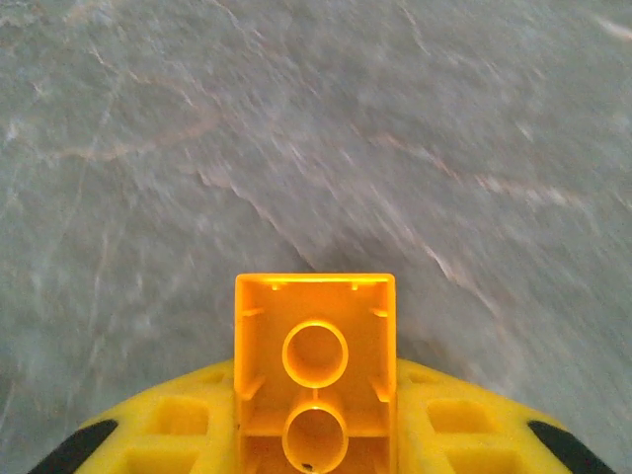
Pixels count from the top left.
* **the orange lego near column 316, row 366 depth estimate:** 7.9 cm
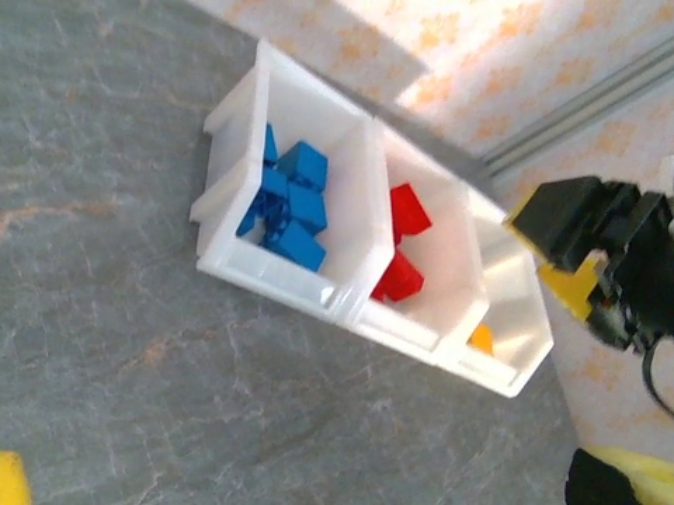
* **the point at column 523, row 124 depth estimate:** 84.3 cm
